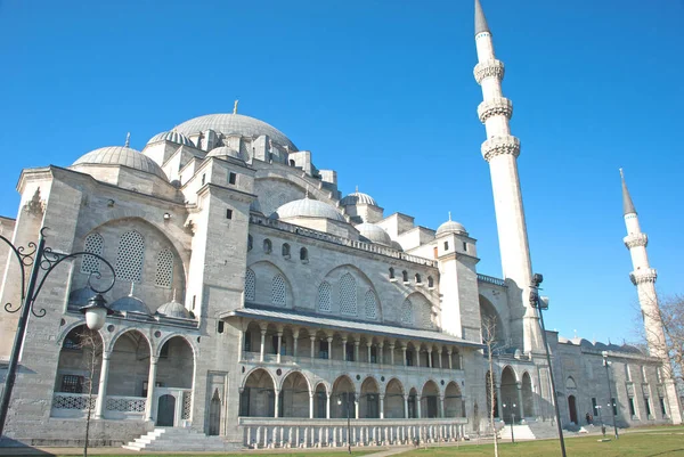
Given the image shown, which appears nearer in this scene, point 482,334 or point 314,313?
point 314,313

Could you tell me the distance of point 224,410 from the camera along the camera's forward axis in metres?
21.1

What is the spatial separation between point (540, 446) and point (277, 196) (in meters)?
21.8

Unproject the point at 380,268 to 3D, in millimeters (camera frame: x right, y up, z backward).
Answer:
(2257, -2358, -30984)

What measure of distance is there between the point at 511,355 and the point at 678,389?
2691 cm

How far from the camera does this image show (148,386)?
20.0 metres

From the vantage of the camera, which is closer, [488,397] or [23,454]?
[23,454]

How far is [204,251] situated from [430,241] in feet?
65.3

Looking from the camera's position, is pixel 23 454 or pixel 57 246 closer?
pixel 23 454

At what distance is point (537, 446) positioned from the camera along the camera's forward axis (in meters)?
22.8

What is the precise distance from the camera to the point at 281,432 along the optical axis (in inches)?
858

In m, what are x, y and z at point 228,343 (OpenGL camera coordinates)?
(-4.79, -4.87, -22.16)

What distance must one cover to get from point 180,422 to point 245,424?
8.64ft

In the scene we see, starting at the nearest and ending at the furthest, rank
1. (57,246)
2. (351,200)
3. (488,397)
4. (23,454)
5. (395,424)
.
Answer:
(23,454) → (57,246) → (395,424) → (488,397) → (351,200)

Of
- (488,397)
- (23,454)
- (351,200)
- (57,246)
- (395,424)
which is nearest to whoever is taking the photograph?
(23,454)

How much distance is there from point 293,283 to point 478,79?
25377 millimetres

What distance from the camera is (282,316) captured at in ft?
78.1

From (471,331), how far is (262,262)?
14.2m

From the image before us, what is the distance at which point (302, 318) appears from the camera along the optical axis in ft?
80.7

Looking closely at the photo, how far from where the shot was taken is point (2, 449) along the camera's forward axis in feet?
52.5

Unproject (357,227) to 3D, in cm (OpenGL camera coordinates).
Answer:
(109, 8, -3716)

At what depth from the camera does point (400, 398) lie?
2906cm

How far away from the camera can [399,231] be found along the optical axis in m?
40.4
